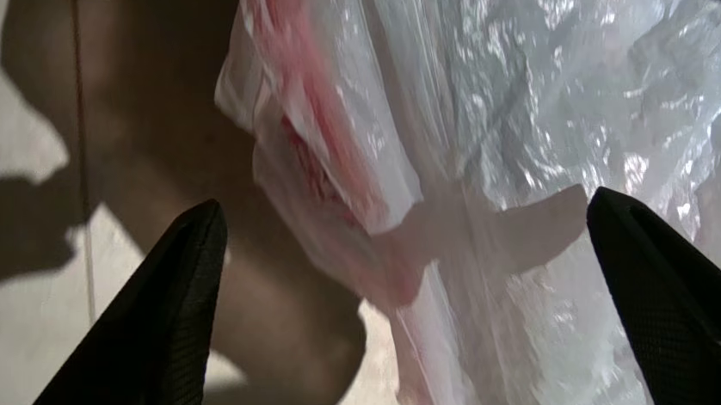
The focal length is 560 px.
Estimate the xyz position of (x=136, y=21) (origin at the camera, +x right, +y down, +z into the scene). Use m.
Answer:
(-0.135, -0.108, 0.340)

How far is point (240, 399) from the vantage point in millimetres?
392

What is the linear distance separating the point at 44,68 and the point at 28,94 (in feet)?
0.06

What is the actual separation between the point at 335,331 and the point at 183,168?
0.560 feet

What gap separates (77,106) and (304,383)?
0.814 ft

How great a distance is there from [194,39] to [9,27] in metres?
0.10

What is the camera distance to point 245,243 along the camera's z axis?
15.18 inches

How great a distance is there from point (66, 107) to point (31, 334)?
13.3 centimetres

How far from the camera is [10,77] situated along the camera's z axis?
30.5cm

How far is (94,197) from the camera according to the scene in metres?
0.33

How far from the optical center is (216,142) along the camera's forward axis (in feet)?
1.22

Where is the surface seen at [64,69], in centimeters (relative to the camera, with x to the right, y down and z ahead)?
(-16.9, -7.5, 32.0)

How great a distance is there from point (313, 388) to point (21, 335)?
8.11 inches

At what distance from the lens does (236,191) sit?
1.238ft

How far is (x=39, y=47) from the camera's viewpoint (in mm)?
312

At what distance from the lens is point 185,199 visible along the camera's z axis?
1.174 feet

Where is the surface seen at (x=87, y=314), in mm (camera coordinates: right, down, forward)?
(-165, 68, 332)

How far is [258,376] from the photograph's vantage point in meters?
0.40
